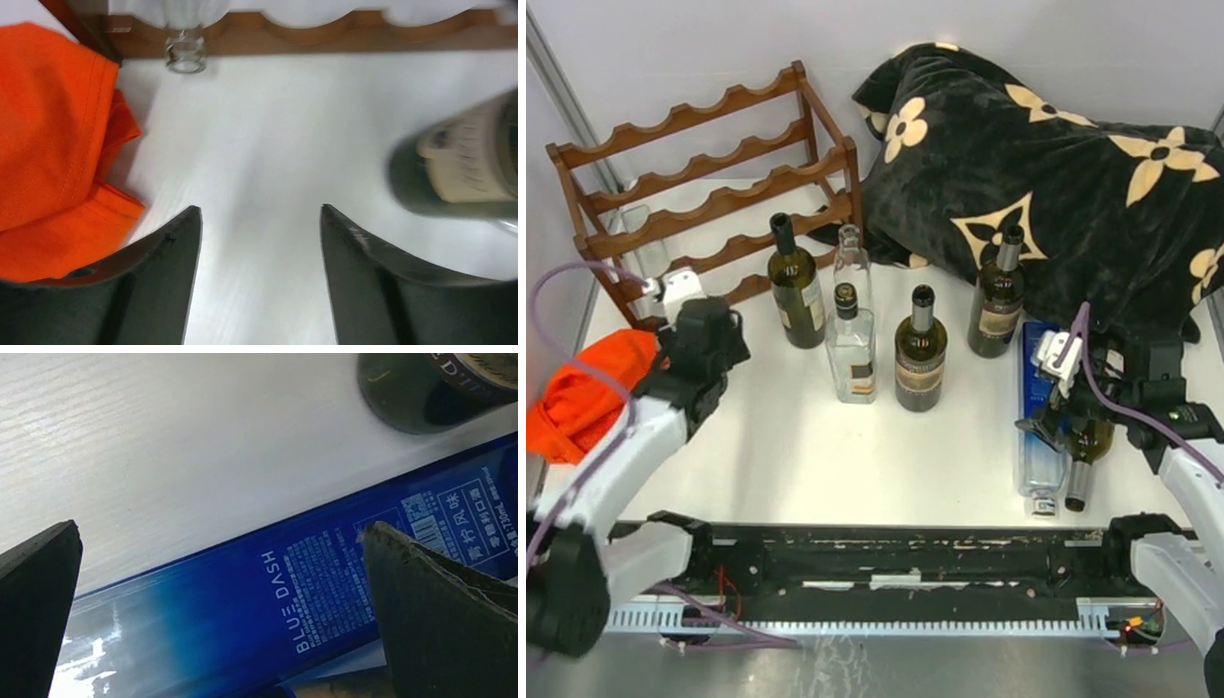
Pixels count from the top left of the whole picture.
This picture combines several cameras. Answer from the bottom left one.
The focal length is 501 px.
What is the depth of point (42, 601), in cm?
11.8
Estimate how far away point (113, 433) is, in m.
0.26
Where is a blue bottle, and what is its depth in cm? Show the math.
Location: (339, 589)
Edges: (265, 527), (317, 666)
Size in pixels = √((317 − 265)² + (666 − 527)²) = 148 px
True size ≈ 5.9 cm
Distance = focal length × true size ÷ size in pixels = 501 × 5.9 ÷ 148 = 20.0 cm
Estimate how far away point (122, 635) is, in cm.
19.7
